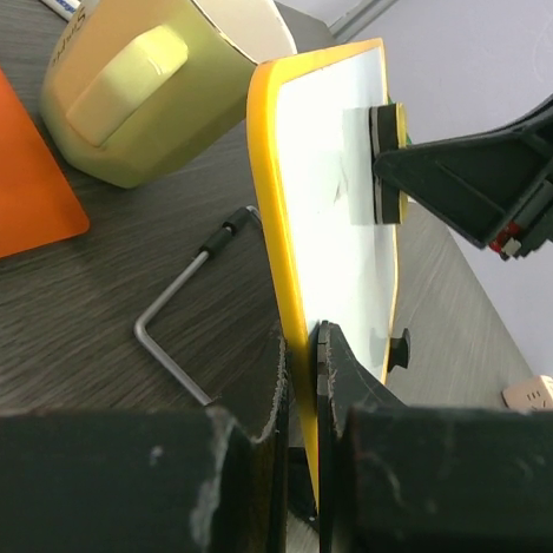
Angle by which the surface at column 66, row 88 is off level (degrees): 84
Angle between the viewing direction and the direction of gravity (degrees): 56
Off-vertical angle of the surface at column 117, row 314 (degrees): 90
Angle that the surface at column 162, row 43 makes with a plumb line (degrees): 80
